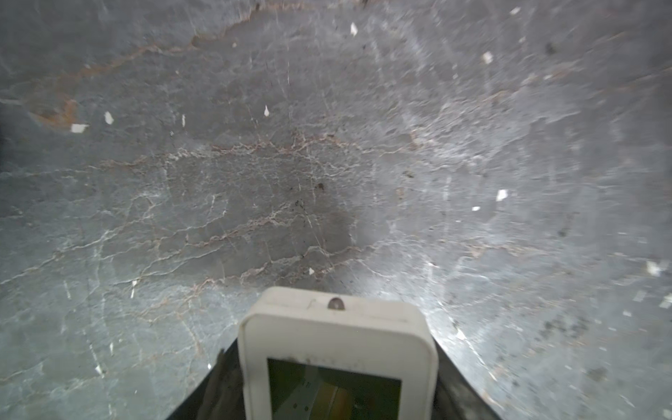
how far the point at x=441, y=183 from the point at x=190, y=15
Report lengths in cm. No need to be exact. About 15 cm.
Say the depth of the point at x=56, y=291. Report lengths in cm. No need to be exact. It's about 12 cm away.
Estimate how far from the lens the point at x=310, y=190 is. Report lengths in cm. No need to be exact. It's about 12 cm away.
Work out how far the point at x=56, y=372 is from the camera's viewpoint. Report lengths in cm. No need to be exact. The point at x=56, y=372 sits about 12 cm away.
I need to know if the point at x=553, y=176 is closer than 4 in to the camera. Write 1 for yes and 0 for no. 0
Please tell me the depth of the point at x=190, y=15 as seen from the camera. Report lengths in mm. The point at x=190, y=15 sits about 108 mm away.
